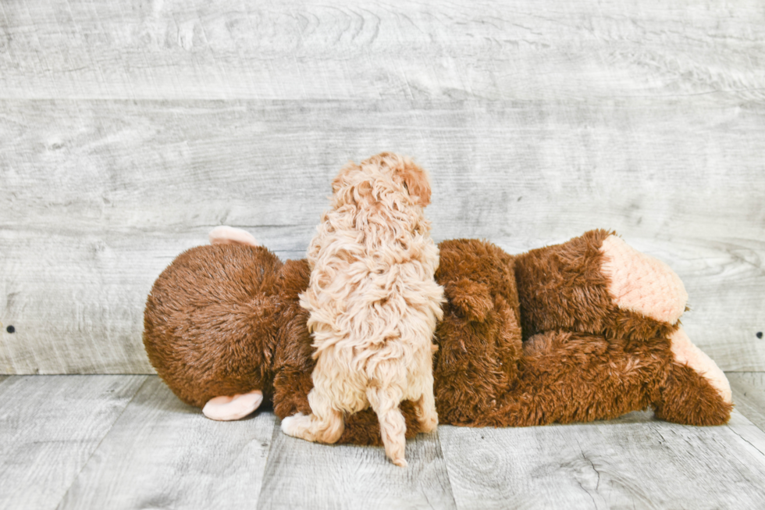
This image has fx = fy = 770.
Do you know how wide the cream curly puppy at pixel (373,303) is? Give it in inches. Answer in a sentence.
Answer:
The cream curly puppy at pixel (373,303) has a width of 5.3 inches.
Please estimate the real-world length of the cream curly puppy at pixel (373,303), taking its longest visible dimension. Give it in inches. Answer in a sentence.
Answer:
Lengthwise, the cream curly puppy at pixel (373,303) comes in at around 11.5 inches.
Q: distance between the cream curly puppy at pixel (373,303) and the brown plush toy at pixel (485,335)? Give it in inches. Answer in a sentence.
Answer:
The distance from the cream curly puppy at pixel (373,303) to the brown plush toy at pixel (485,335) is 5.2 inches.
